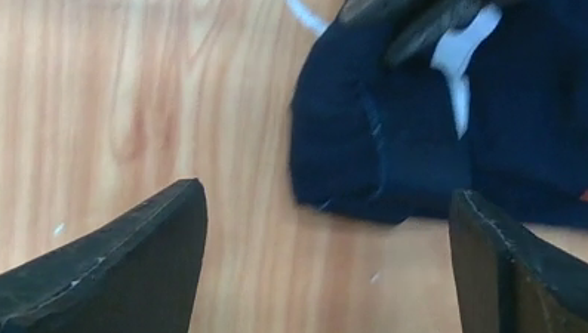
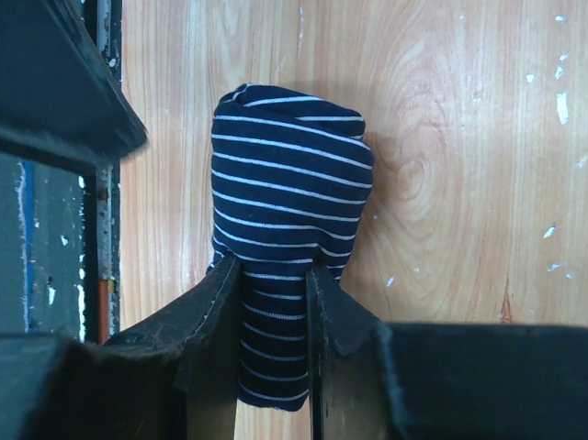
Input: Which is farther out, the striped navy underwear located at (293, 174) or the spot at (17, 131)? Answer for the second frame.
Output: Depth comparison of the striped navy underwear located at (293, 174) and the spot at (17, 131): the farther is the striped navy underwear located at (293, 174).
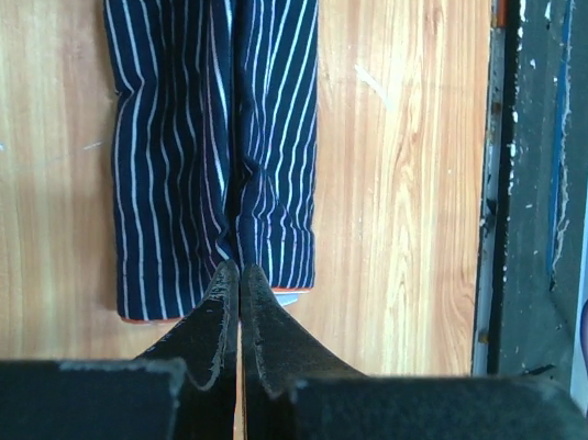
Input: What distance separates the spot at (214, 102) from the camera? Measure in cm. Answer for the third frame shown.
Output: From the lens, the spot at (214, 102) is about 17.0 cm away.
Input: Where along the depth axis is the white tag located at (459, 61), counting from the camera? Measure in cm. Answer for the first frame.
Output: The camera sees the white tag located at (459, 61) at a depth of 19.7 cm.
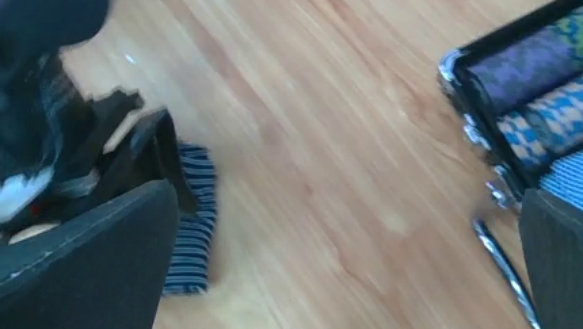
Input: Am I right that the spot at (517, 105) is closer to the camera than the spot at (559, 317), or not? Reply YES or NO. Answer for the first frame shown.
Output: NO
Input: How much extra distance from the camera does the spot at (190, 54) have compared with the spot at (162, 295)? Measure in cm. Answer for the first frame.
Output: The spot at (190, 54) is more remote from the camera than the spot at (162, 295) by 7.4 cm.
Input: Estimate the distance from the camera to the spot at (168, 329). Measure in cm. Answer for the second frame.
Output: From where the picture was taken, the spot at (168, 329) is about 8.1 cm away.
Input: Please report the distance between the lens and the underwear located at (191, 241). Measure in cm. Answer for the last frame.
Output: The distance between the camera and the underwear located at (191, 241) comes out to 40.7 cm.
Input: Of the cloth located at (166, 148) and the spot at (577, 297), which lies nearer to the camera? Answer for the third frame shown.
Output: Of the cloth located at (166, 148) and the spot at (577, 297), the lower depth value goes to the cloth located at (166, 148).
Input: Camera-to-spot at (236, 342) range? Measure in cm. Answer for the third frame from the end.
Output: The z-distance from the camera to the spot at (236, 342) is 11.6 cm.
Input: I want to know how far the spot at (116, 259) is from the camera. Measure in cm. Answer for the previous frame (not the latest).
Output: Looking through the camera, the spot at (116, 259) is about 18.4 cm away.
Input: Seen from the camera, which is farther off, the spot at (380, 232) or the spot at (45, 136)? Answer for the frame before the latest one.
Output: Out of the spot at (380, 232) and the spot at (45, 136), the one further from the camera is the spot at (380, 232).
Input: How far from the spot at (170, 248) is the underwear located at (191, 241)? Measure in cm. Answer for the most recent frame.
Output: The 3D distance between the underwear located at (191, 241) and the spot at (170, 248) comes to 25.8 cm.
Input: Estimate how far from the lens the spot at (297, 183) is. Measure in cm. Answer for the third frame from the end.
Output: The distance between the camera and the spot at (297, 183) comes out to 12.3 cm.
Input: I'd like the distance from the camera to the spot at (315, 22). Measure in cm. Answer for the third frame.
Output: The estimated depth of the spot at (315, 22) from the camera is 22.1 cm.
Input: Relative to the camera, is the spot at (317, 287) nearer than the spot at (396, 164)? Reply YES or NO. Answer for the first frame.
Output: NO
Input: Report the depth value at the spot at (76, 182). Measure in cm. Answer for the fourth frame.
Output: The estimated depth of the spot at (76, 182) from the camera is 30.4 cm.
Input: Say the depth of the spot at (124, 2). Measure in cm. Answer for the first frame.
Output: Looking through the camera, the spot at (124, 2) is about 19.4 cm away.
